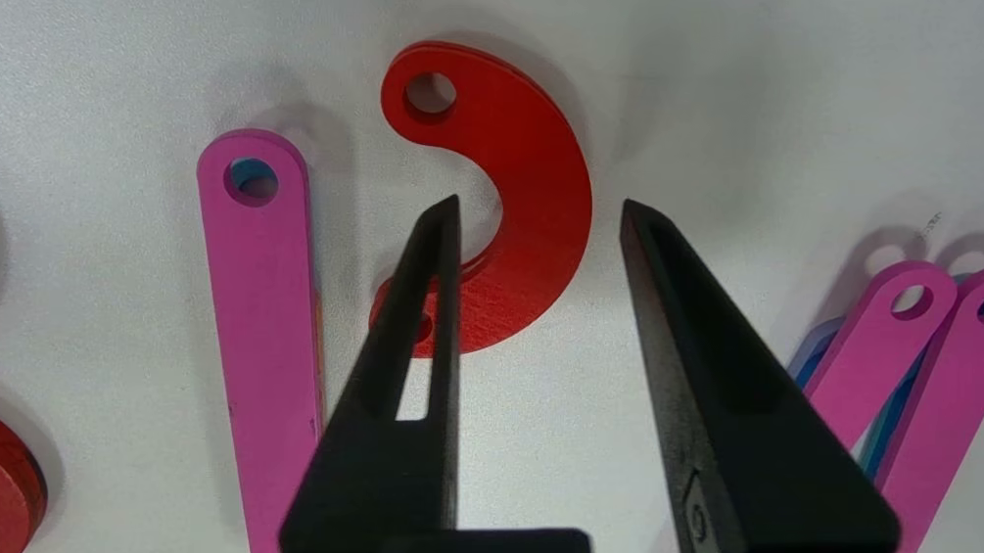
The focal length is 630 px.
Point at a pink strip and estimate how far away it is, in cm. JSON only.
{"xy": [257, 229], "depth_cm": 12.4}
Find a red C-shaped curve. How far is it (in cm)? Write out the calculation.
Position in the image: (500, 124)
Endpoints: (453, 44), (541, 313)
Apparent size = sqrt((541 - 453)^2 + (313 - 44)^2) = 283 px
Physical size: about 6.0 cm
Distance = focal length * physical size / apparent size = 630 * 6.0 / 283 = 13.4 cm
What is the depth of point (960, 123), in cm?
13.3
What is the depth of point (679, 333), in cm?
8.9
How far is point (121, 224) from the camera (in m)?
0.13
